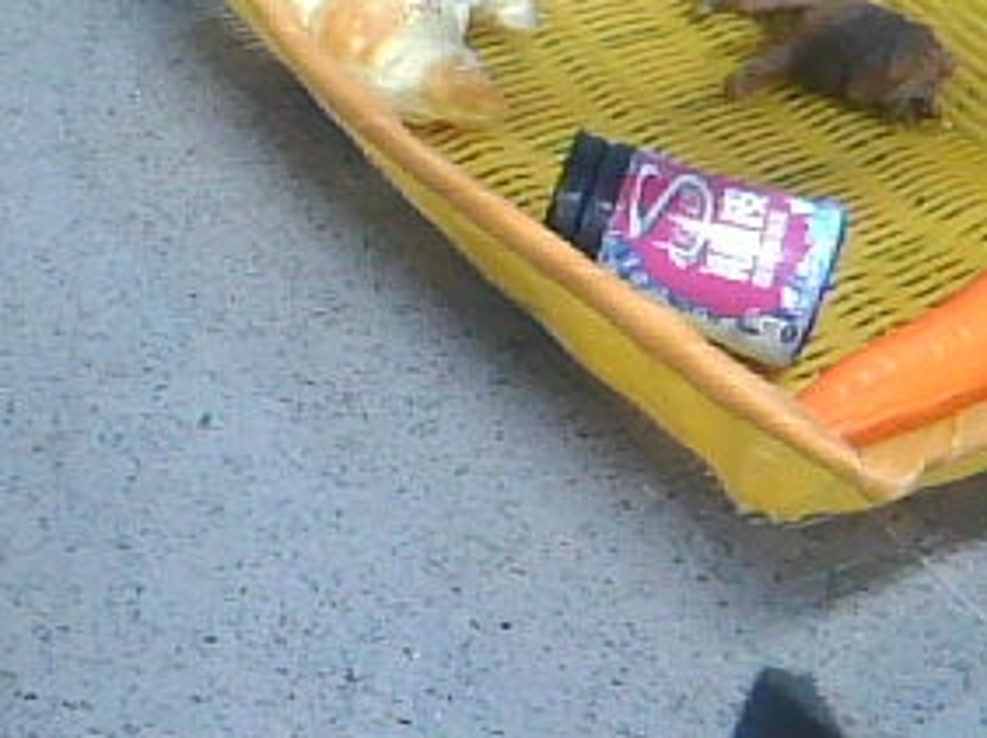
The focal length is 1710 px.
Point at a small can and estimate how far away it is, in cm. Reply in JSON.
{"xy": [736, 253], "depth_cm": 46.6}
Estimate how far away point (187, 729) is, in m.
0.381
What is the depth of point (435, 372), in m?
0.485
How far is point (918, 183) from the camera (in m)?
0.588
